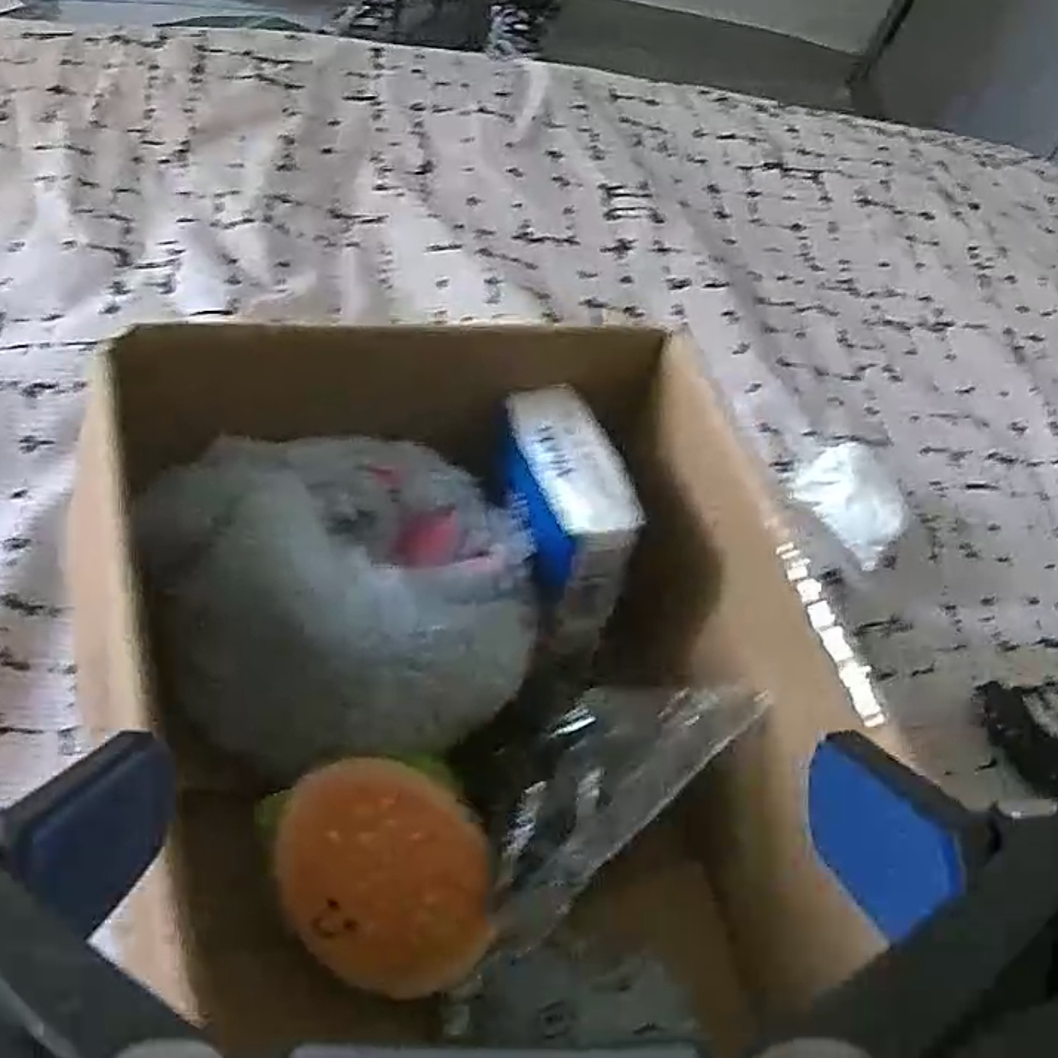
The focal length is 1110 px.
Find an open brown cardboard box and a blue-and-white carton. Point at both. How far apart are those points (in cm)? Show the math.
Open brown cardboard box: at (412, 372), depth ≈ 27.9 cm
Blue-and-white carton: at (576, 489), depth ≈ 27.3 cm
Gap in the image plane ≈ 5.1 cm
Depth gap = 27.9 - 27.3 = 0.6 cm
Distance = √(gap in the image plane² + depth gap²) = √(5.1² + 0.6²) = 5.1 cm
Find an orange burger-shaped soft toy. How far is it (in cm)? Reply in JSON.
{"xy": [383, 881], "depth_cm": 23.4}
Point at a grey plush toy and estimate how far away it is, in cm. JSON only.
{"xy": [330, 592], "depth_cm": 24.3}
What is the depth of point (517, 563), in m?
0.276
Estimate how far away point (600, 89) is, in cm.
55.7
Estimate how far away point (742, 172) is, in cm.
54.8
